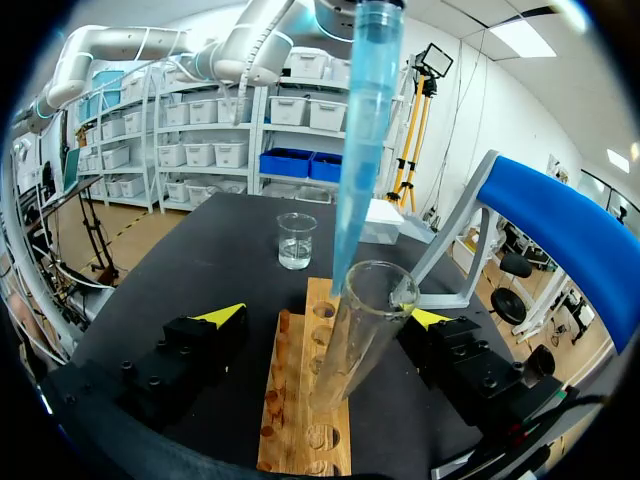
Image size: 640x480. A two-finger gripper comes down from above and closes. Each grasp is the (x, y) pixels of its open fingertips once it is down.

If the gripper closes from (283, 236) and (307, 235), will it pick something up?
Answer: No

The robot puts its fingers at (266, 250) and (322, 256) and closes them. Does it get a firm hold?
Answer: No

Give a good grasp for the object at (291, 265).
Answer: [[270, 234], [320, 239]]

